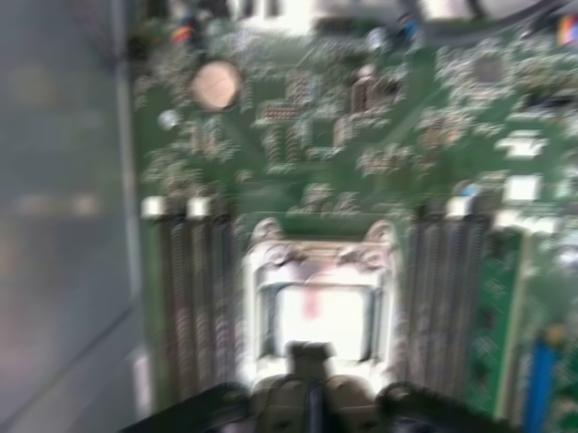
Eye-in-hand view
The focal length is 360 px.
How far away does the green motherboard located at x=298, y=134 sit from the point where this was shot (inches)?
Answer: Estimated at 6.7 in.
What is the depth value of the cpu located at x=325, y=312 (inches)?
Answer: That's 7.1 in.
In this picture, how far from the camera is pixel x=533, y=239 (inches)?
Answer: The camera is 7.0 in from pixel x=533, y=239.
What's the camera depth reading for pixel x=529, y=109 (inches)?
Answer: Roughly 6.5 in.
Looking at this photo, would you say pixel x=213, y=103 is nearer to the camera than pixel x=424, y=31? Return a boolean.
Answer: False
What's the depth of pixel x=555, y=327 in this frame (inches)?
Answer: It's roughly 7.0 in from the lens.
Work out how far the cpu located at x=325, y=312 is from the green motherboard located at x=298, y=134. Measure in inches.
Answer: approx 3.5 in
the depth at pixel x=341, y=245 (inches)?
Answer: I'd say 6.9 in.
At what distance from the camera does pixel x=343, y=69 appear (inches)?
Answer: Its depth is about 6.5 in.
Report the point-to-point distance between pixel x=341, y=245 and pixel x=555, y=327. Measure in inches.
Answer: 4.6 in
